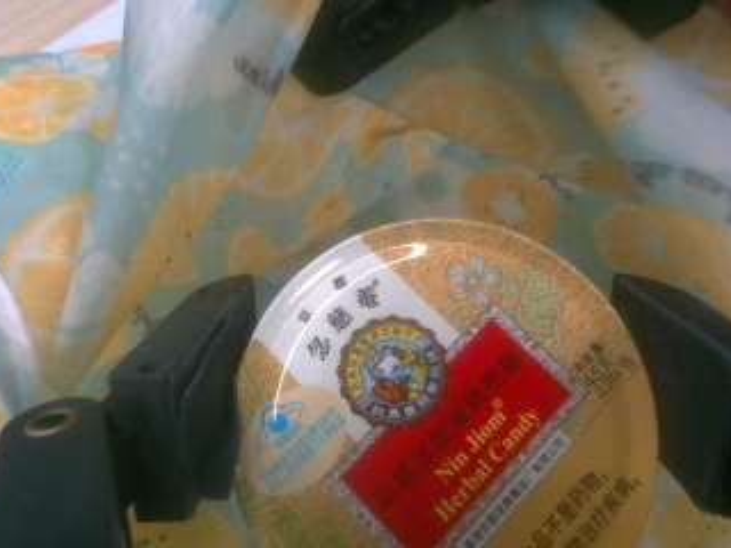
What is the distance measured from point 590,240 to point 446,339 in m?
0.17

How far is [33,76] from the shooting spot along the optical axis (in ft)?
0.78

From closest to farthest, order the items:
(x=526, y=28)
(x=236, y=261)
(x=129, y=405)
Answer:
(x=129, y=405) → (x=526, y=28) → (x=236, y=261)

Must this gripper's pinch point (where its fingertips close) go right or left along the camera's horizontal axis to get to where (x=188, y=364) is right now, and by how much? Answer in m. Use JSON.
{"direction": "left", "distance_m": 0.038}

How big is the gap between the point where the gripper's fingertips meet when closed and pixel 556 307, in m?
0.04

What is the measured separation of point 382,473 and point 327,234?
0.14 m

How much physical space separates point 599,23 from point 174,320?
0.324ft

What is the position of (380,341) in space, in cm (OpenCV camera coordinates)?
(0.2, 1.0, 7.3)

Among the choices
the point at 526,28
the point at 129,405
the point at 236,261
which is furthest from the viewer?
the point at 236,261

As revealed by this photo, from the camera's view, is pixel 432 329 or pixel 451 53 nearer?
pixel 432 329

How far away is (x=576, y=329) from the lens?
0.239 feet

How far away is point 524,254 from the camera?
75 mm

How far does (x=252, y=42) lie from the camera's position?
0.10 metres

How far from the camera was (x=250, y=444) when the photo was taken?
0.07m

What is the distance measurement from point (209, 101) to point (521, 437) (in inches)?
3.18

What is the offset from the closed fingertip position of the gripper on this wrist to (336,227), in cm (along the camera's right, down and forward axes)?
(-2.5, -2.6, 8.8)

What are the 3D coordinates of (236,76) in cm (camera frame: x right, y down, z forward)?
(-2.5, -3.8, 9.7)

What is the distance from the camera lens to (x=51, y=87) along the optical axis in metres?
0.23

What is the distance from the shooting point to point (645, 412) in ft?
0.23

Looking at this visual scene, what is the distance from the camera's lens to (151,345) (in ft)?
0.24

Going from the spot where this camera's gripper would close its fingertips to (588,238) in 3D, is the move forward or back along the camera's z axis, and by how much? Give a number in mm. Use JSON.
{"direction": "forward", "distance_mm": 101}

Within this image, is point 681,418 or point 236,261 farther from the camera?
point 236,261

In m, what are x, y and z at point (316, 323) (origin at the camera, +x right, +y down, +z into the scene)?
(-0.007, 0.007, 0.074)

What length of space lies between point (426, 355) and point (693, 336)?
0.04 m

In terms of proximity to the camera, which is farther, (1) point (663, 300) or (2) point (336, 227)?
(2) point (336, 227)

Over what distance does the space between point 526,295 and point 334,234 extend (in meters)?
0.13

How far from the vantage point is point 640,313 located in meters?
0.08
